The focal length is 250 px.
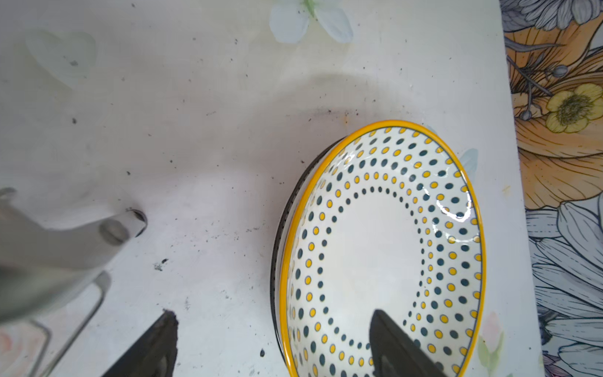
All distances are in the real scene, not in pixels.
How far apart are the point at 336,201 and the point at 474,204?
0.409 feet

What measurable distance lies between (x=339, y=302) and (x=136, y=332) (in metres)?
0.151

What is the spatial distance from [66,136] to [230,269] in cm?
12.8

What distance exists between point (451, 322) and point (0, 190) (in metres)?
0.332

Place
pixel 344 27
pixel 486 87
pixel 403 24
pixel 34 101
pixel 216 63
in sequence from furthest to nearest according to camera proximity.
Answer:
pixel 486 87
pixel 403 24
pixel 344 27
pixel 216 63
pixel 34 101

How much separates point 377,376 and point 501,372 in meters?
0.377

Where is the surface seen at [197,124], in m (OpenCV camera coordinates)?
(-0.075, -0.043, 0.169)

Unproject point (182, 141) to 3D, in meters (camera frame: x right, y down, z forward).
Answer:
(-0.083, -0.030, 0.163)

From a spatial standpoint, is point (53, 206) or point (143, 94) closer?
point (53, 206)

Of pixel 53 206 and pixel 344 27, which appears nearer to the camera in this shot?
pixel 53 206

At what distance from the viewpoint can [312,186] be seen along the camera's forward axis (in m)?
0.151

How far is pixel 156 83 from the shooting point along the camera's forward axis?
15.5 cm

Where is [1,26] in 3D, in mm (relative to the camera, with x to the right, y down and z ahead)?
(-163, -82, 116)

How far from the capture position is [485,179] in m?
0.350

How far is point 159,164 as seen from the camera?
0.509ft

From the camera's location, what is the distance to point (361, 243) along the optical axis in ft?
0.754

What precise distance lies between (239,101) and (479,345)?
386 mm

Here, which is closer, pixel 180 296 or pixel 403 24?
pixel 180 296

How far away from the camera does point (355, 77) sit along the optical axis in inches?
9.74

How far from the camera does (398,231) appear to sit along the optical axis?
24.7 centimetres

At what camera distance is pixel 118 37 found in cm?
14.4

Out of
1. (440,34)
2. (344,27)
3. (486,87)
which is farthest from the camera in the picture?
(486,87)

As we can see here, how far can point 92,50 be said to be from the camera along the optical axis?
13.7 centimetres
